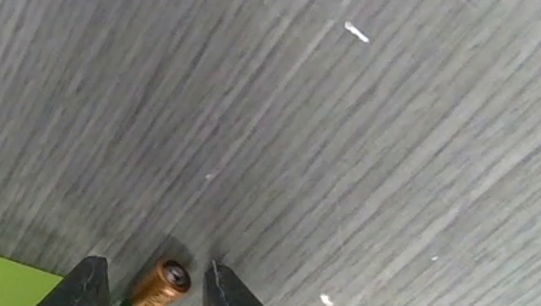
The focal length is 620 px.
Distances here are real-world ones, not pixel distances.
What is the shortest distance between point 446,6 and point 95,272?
0.088m

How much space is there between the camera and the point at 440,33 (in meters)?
0.122

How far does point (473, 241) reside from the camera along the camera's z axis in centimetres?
13.8

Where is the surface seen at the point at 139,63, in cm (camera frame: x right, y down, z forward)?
(-2.8, -1.9, 12.9)

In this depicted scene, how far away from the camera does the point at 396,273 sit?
14.4 cm

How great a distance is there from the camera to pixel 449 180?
0.437 feet

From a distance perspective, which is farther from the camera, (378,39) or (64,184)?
(64,184)

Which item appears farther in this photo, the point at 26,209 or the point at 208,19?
the point at 26,209

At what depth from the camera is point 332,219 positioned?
140 mm

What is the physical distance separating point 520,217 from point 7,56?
0.115 metres

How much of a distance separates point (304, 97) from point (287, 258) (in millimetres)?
39

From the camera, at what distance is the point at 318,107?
0.130 meters

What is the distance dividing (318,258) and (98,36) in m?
0.070

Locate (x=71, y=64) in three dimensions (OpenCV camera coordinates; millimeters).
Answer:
(-43, -19, 131)

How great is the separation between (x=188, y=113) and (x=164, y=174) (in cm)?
1.6

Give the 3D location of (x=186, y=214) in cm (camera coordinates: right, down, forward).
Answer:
(-2.0, 1.4, 14.3)

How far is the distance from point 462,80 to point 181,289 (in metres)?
0.077

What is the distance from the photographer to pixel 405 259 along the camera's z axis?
142mm

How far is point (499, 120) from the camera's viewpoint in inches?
5.01

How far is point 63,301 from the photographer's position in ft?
0.357

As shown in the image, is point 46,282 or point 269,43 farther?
point 46,282
